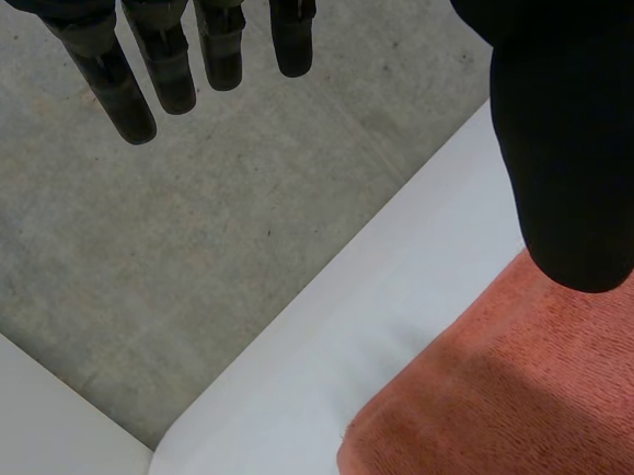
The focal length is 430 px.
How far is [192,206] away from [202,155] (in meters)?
0.07

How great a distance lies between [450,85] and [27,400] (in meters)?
0.75

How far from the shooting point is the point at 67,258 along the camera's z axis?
59.3cm

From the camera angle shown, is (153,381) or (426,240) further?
(153,381)

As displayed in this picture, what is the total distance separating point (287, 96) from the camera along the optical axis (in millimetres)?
640

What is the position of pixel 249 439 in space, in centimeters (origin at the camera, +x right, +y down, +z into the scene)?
(-7.0, 20.8, 43.7)

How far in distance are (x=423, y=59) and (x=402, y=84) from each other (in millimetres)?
53

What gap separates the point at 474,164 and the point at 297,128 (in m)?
0.26

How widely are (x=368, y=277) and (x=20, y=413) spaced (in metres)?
0.44

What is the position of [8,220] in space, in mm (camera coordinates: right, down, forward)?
(-422, -23, 573)

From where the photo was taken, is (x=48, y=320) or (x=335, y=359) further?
(x=48, y=320)

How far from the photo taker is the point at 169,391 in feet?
2.11

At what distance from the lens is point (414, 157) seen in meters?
0.69

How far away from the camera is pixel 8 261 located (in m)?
0.58

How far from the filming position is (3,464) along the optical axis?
423 mm

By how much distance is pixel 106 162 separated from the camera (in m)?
0.59

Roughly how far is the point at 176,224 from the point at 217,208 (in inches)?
2.48

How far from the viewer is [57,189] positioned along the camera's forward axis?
582 millimetres

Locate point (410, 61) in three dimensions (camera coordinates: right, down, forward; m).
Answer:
(0.146, -0.276, 0.677)

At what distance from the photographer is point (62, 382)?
0.59m

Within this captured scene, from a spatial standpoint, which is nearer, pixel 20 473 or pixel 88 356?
pixel 20 473
